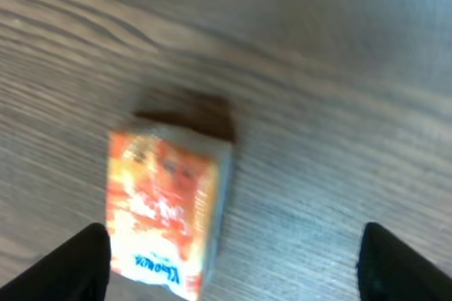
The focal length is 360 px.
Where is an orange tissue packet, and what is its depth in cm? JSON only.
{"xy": [167, 161], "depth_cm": 14.7}
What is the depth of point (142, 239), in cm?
16.3
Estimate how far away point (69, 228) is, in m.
0.21
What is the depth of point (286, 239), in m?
0.17
